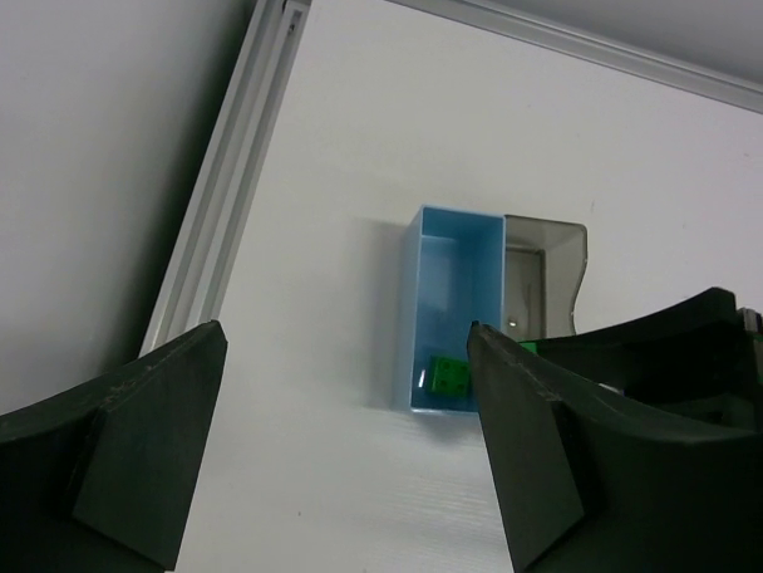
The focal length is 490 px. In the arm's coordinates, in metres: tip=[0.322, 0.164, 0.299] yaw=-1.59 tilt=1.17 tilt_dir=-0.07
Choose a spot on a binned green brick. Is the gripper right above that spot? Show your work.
Binned green brick: pixel (449, 375)
Spot straight below the gripper: (314, 390)
Gap right in the picture: about 0.116 m
Gap up in the picture: about 0.012 m
Picture right, in the arm's axes = (cos(yaw), sin(yaw)) = (cos(-1.59), sin(-1.59)) = (-0.019, -1.000)
Picture up, in the arm's axes = (-sin(yaw), cos(yaw)) = (1.000, -0.019)
Move = gap right * picture right + gap up * picture up = 0.116 * (-0.019, -1.000) + 0.012 * (1.000, -0.019) = (0.010, -0.116) m
New position = tip + move = (0.322, 0.164) + (0.010, -0.116) = (0.332, 0.048) m
Distance to move = sqrt(0.010^2 + (-0.116)^2) = 0.116 m
Lined up (within 0.02 m)? 0.116 >= 0.02, so no
